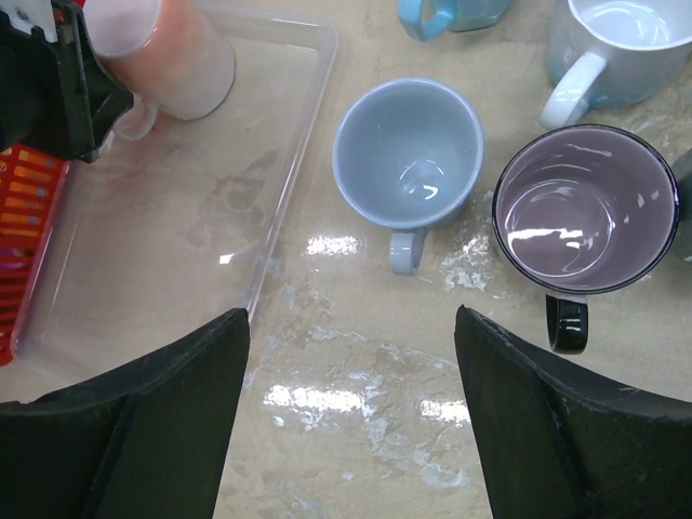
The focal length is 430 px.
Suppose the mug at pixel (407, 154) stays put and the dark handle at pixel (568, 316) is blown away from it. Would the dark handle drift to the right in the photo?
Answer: yes
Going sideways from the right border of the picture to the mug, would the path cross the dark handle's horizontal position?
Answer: yes
